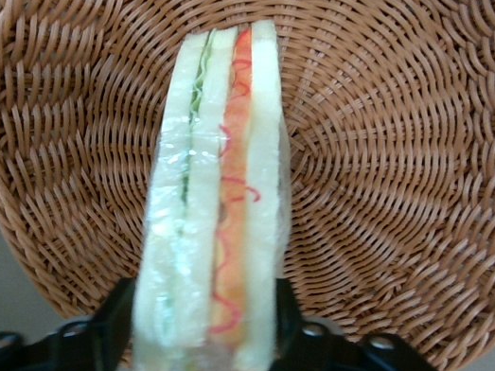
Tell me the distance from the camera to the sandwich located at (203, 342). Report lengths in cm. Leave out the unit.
11.7

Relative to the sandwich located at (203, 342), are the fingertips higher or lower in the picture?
higher

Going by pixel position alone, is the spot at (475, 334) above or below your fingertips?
below

